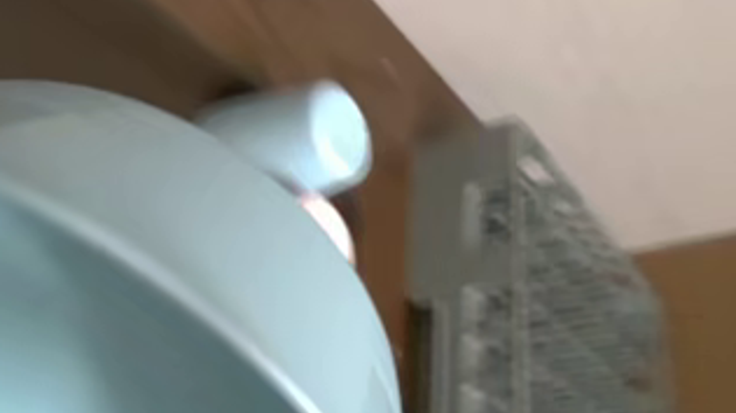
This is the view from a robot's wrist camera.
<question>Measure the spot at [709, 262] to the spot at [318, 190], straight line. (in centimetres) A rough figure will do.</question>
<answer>84 centimetres.</answer>
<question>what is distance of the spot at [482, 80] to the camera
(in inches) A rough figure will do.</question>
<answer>31 inches.</answer>
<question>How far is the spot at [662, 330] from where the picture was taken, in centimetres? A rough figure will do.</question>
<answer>103 centimetres.</answer>
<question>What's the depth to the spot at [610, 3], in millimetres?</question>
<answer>686 millimetres.</answer>
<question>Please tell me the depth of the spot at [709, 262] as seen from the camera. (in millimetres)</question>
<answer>1081 millimetres.</answer>
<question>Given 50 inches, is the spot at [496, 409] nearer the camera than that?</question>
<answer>Yes.</answer>
